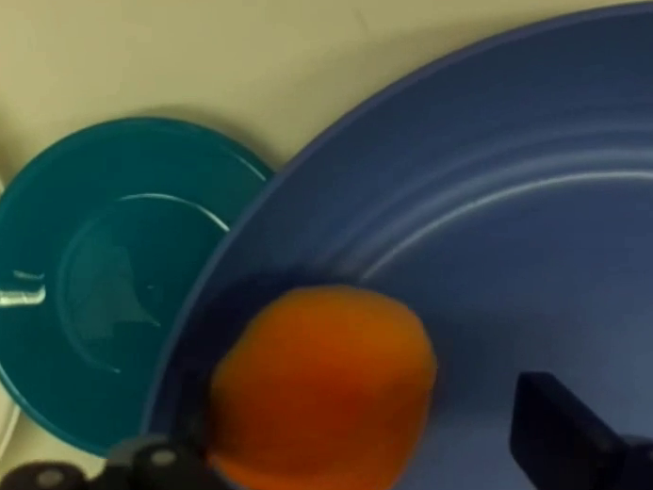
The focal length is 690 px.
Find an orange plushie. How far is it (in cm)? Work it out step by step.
Location: (331, 392)
Endpoints: (214, 369), (426, 422)
Span in pixels = √((426 − 214)² + (422 − 369)²) = 219 px
Real span ≈ 5.0 cm
Distance = focal length × real span ÷ span in pixels = 690 × 5.0 ÷ 219 = 15.8 cm
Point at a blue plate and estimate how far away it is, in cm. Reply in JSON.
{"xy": [642, 259], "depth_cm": 18.8}
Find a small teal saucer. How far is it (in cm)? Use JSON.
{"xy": [96, 287], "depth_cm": 20.4}
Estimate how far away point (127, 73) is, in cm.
21.3
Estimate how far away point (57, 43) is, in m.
0.216
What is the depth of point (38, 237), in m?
0.198
